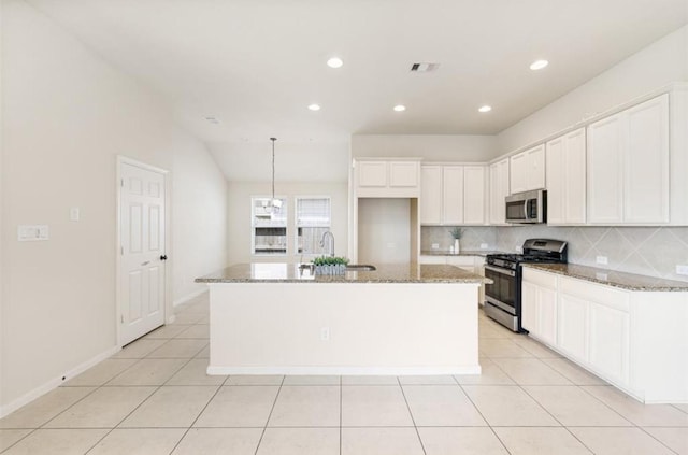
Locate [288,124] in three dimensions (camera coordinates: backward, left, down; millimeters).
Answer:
(-5246, 882, -1644)

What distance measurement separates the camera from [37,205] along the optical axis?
8.55 ft

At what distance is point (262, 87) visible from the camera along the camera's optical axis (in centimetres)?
387

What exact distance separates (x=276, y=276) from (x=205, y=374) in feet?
3.60

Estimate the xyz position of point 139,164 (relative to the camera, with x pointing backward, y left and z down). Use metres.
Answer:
(-3.84, 2.39, -0.74)

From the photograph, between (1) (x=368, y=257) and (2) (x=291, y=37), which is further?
(1) (x=368, y=257)

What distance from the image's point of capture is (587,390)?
2.71 meters

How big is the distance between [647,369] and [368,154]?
14.5 ft

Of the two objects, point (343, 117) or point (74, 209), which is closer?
point (74, 209)

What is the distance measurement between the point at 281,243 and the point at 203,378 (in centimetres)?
529

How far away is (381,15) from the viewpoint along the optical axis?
2.55 meters

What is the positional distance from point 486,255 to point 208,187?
5.41 m

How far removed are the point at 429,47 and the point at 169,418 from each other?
365cm

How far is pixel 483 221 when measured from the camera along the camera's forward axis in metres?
5.45

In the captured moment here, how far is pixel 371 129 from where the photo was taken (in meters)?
5.44

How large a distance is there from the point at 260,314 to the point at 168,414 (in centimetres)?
98

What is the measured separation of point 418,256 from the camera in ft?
17.4

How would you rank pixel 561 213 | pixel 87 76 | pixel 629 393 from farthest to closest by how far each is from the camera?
pixel 561 213 > pixel 87 76 > pixel 629 393

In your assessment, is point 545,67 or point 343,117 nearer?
point 545,67

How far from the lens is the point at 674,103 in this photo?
2498 millimetres

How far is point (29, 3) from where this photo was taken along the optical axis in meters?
2.49

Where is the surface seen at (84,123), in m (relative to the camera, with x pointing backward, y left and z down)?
(-3.10, 2.44, -0.98)

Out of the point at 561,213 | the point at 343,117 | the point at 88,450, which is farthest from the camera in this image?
the point at 343,117
